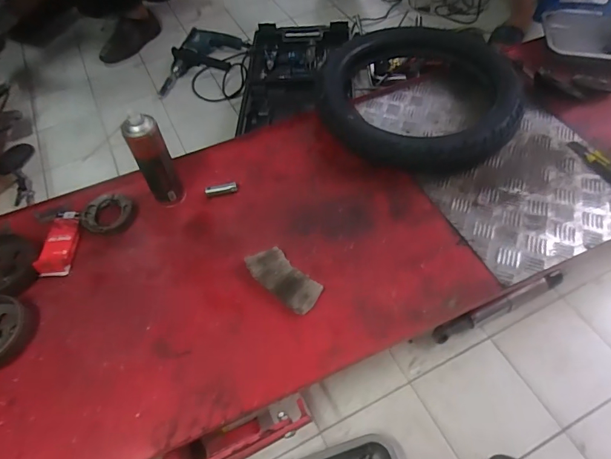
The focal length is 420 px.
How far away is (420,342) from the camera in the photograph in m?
0.890

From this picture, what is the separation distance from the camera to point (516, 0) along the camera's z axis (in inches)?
58.54

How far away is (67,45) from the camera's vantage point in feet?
6.009

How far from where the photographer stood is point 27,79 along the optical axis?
1746mm

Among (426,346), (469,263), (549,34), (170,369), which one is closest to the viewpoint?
(170,369)

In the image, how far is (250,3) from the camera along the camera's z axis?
1.869 meters

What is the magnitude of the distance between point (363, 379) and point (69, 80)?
1.798m

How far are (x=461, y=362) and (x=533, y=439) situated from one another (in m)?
0.178

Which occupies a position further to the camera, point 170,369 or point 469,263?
point 469,263

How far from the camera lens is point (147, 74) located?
1558 mm

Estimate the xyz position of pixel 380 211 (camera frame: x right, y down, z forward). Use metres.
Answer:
(0.157, -0.038, 0.883)

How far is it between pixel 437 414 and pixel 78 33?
1.999 metres

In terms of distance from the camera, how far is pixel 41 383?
0.743 meters

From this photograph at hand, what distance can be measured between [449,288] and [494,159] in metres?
0.349

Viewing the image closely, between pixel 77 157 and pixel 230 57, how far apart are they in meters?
0.639

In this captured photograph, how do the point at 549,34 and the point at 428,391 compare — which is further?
the point at 549,34

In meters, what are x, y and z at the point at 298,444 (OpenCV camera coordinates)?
(-0.013, 0.403, 0.797)

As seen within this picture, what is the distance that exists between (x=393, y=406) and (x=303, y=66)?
3.634ft

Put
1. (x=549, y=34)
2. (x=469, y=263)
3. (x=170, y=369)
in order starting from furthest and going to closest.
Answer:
(x=549, y=34)
(x=469, y=263)
(x=170, y=369)

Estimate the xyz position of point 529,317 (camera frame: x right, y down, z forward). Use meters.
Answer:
(0.501, 0.195, 0.948)

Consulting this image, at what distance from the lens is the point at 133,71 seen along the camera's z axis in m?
1.578

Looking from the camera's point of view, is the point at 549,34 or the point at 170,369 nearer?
the point at 170,369

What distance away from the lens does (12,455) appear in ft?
2.162
